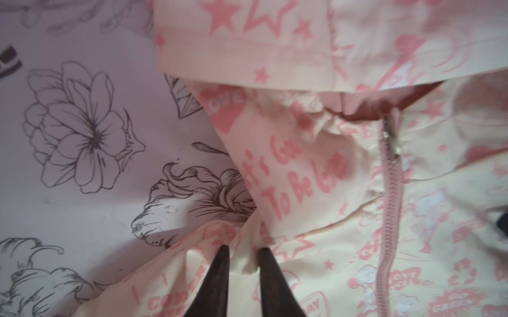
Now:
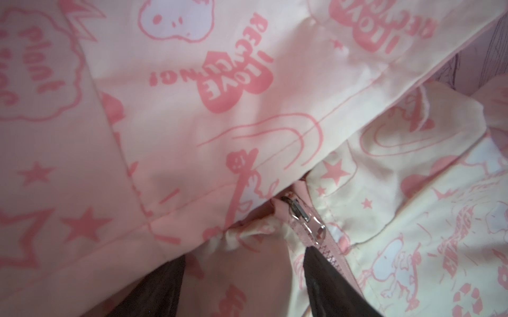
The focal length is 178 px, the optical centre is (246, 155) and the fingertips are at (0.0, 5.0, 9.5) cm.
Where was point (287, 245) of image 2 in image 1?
[369, 154]
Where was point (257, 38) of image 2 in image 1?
out of view
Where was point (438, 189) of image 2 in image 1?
[499, 161]
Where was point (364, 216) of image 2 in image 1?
[433, 159]
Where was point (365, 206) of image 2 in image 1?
[440, 150]
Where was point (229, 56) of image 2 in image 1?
out of view
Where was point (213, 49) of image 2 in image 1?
out of view
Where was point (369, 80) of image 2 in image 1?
out of view
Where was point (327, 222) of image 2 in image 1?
[402, 153]
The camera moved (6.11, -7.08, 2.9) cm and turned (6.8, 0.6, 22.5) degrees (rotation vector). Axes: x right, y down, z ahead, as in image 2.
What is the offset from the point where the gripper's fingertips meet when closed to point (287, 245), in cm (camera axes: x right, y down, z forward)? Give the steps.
In image 1: (369, 154)
Lens distortion: small
Corrected for the turn = (369, 154) rotated by (-6.8, -0.6, -22.5) degrees = (360, 129)
Disparity in y = 129 - 245 = -116 px
Pixels from centre = 129 - 155 = -26 px
Depth = (focal length · move down - pixels from centre · move ahead) / disparity = (178 · (-7.08) - (-26) · 2.9) / (-116) = (-1260.24 - (-75.4)) / (-116) = -1184.84 / (-116) = 10.2 cm
Right of the camera ≈ 2.3 cm
Down from the camera ≈ 4.9 cm
From the fingertips = (right, down, depth) - fingertips = (2.3, 4.9, 10.2) - (0.0, 5.0, 9.5) = (2.3, -0.1, 0.7) cm
Between the fingers? maybe
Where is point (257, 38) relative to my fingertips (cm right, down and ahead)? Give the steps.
In image 1: out of view, so can't triangulate
Depth by eye ≈ 8.4 cm
Right of the camera ≈ 0.5 cm
Down from the camera ≈ -5.2 cm
From the fingertips = (right, down, depth) - fingertips = (0.5, -5.2, 8.4) - (0.0, 5.0, 9.5) = (0.5, -10.2, -1.1) cm
Between the fingers? no
